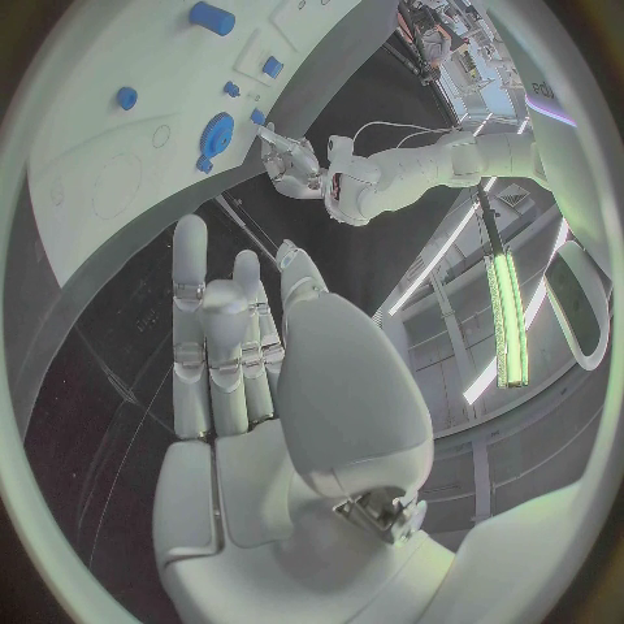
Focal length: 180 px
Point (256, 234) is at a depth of 101.4 cm.
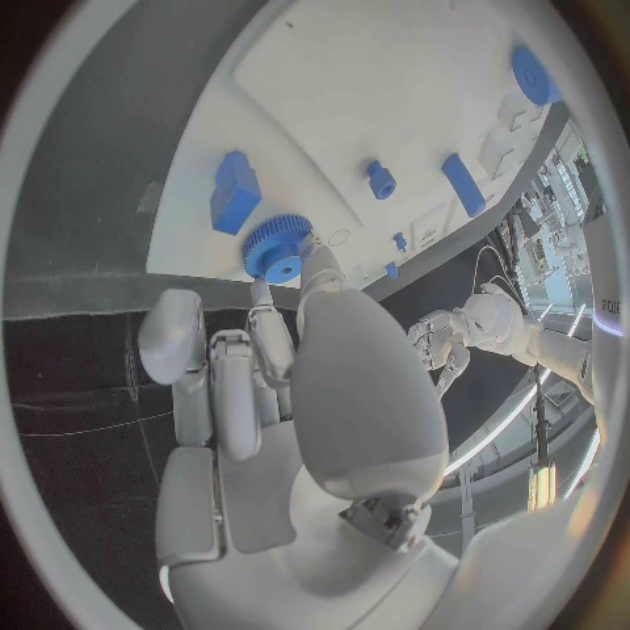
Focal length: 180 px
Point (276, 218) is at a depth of 11.2 cm.
